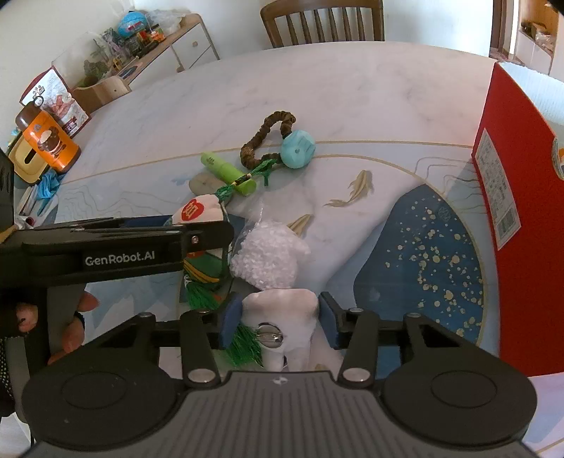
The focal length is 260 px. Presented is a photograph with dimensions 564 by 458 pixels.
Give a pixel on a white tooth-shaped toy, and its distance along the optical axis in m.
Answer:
(282, 310), 0.143 m

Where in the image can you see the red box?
(521, 211)

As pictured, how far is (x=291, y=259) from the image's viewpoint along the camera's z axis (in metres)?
0.180

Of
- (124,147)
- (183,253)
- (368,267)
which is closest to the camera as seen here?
(183,253)

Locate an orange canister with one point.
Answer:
(49,141)

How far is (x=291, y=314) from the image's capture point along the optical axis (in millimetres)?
143

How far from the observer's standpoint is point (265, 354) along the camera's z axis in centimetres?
15.3

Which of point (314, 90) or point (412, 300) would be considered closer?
point (412, 300)

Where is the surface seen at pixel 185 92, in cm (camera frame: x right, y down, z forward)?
(-17.3, -26.3, 41.3)

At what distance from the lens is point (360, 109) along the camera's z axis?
0.267 meters

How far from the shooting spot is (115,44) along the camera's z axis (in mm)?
690

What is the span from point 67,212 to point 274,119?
0.376 metres

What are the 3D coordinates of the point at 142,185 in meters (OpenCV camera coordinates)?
(-0.176, -0.065, 0.304)

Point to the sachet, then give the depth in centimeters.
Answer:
(197, 211), 18.7 centimeters

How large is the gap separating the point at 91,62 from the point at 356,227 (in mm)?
1037

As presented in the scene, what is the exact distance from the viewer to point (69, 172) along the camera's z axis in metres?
0.431

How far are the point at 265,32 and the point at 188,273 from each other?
3.751 ft

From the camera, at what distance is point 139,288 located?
0.742ft

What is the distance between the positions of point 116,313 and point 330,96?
34.5 centimetres

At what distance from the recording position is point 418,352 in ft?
0.198

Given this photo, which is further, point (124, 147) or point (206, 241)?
point (124, 147)
